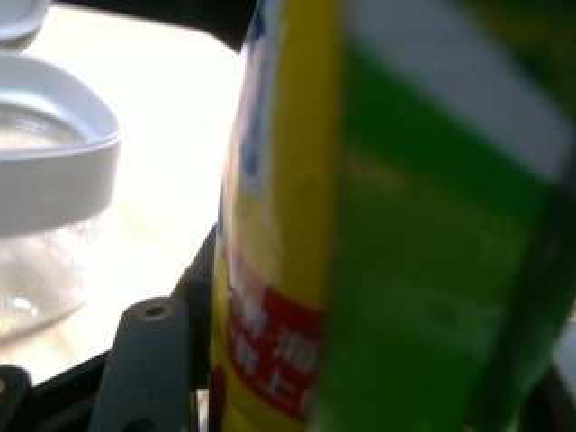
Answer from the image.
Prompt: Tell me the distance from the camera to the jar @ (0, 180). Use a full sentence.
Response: The estimated depth of the jar @ (0, 180) from the camera is 127 millimeters.

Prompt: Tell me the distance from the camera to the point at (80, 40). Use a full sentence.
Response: The estimated depth of the point at (80, 40) from the camera is 468 millimeters.

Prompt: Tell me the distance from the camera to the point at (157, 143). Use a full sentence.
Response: The estimated depth of the point at (157, 143) from the camera is 362 millimeters.

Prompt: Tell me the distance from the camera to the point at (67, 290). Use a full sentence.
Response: The estimated depth of the point at (67, 290) from the camera is 211 millimeters.

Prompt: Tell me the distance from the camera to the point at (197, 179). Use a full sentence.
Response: The estimated depth of the point at (197, 179) from the camera is 340 millimeters.

